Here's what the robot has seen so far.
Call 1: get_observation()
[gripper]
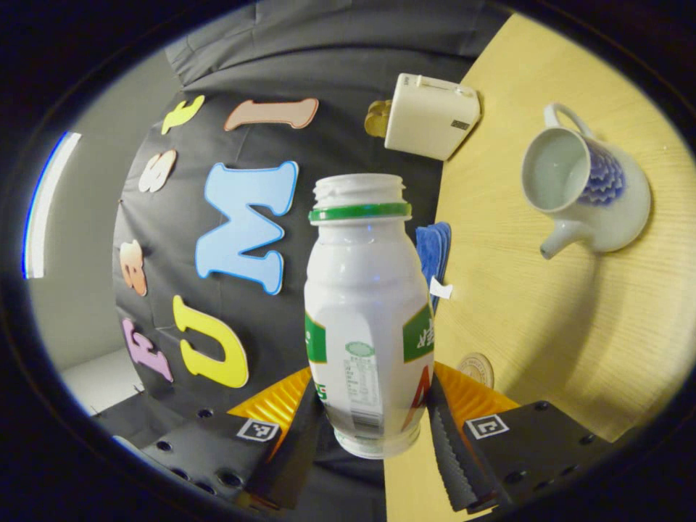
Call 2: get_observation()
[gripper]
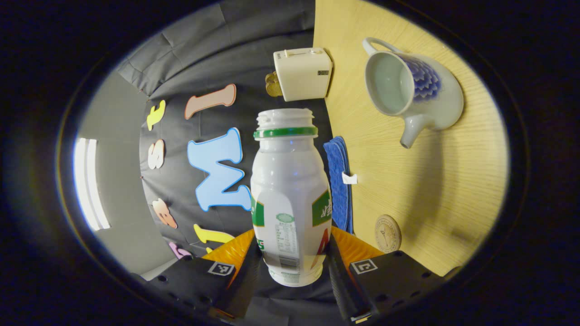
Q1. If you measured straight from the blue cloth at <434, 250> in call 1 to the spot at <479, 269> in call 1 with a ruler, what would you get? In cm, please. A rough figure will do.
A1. 15cm

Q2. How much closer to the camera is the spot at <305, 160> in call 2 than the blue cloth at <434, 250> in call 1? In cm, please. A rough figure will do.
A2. 35cm

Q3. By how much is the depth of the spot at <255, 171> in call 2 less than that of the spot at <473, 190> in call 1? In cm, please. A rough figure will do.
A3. 26cm

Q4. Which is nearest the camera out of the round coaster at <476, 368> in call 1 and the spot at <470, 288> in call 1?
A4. The round coaster at <476, 368> in call 1

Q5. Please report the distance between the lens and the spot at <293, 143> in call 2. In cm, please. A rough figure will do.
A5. 8cm

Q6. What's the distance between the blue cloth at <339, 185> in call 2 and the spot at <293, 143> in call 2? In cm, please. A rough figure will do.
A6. 41cm

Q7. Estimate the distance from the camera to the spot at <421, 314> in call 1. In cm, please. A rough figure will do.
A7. 8cm

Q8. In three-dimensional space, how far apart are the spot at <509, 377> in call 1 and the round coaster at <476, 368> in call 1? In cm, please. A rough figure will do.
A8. 6cm

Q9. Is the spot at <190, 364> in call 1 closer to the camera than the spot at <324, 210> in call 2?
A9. Nope

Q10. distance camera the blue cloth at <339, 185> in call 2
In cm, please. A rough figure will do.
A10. 45cm

